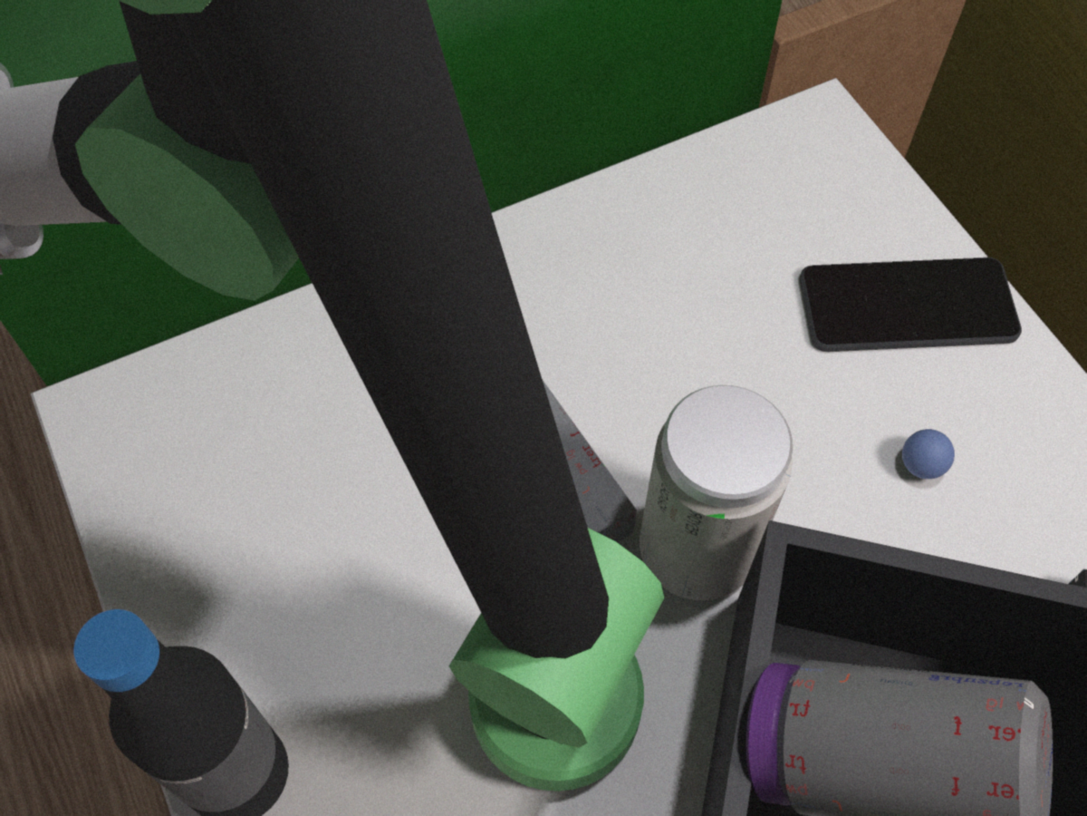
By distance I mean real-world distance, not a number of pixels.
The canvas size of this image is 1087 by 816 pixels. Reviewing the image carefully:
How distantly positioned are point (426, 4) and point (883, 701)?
387 millimetres

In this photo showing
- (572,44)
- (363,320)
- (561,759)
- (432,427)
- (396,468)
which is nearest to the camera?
(363,320)

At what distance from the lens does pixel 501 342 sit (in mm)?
380

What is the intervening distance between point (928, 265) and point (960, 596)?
1.004 ft

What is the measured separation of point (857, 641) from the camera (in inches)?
28.60

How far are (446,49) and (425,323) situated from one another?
57.7cm

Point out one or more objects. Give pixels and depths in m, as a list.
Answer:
- bottle (183, 718): 0.540 m
- ball (928, 453): 0.759 m

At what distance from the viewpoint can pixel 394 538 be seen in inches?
30.06

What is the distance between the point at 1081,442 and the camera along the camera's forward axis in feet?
2.616

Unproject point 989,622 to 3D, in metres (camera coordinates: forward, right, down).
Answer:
(0.658, 0.246, 0.118)

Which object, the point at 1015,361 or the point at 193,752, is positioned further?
the point at 1015,361

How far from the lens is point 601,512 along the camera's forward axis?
2.399 ft

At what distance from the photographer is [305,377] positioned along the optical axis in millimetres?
823

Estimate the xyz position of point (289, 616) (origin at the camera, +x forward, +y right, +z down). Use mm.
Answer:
(738, -157, 129)

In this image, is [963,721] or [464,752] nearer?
[963,721]

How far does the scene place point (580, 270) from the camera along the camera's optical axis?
2.846 feet

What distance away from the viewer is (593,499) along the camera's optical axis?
0.736 metres

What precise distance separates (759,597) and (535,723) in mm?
132
